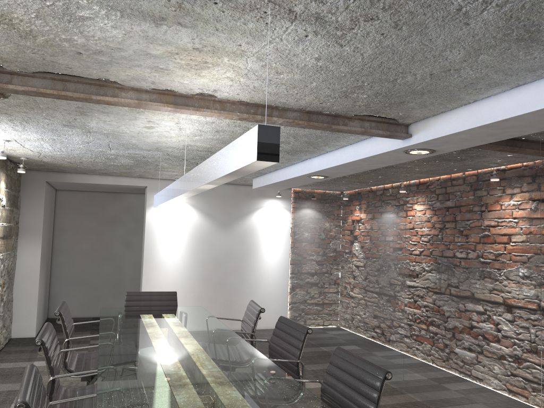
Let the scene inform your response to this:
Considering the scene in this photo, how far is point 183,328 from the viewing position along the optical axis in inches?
135

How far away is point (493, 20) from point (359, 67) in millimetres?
597

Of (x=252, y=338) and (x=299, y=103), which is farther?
(x=252, y=338)

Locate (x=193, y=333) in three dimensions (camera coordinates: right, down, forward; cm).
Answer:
(-54, 90, 325)

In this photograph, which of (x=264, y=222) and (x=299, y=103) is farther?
(x=264, y=222)

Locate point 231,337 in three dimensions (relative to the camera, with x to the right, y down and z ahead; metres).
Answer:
(-0.27, 0.90, 3.18)

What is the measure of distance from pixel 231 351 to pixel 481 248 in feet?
6.81

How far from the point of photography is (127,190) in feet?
24.5

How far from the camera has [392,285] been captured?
4663 millimetres

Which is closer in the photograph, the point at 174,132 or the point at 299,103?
the point at 299,103

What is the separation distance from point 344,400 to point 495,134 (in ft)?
5.42

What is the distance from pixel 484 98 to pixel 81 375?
10.1 feet

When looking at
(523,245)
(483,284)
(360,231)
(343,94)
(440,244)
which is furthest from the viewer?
(360,231)

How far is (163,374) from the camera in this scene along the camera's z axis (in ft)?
7.53

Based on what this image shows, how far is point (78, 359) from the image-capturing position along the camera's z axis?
3.53 meters

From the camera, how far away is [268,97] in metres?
2.55

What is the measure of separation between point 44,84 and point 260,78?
3.53ft

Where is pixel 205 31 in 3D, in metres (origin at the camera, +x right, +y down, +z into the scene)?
(-0.25, -0.64, 1.75)

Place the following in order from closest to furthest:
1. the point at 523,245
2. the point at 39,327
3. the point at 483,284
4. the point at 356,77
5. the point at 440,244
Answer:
the point at 356,77, the point at 523,245, the point at 483,284, the point at 440,244, the point at 39,327

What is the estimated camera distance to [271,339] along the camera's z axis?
3.33m

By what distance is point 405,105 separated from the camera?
2616 millimetres

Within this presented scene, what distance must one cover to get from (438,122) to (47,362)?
2.52 metres
